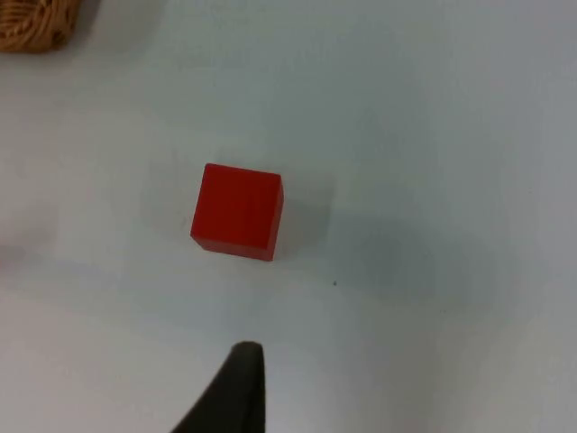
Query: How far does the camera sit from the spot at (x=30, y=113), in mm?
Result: I'd say 410 mm.
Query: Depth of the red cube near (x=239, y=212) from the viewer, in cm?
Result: It's 33.1 cm away.
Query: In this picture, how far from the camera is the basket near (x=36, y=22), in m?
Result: Estimated at 0.356 m.
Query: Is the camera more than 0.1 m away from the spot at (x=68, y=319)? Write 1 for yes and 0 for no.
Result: 1
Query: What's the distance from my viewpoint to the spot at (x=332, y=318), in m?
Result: Around 0.363 m.
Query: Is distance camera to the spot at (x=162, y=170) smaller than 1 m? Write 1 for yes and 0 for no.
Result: 1
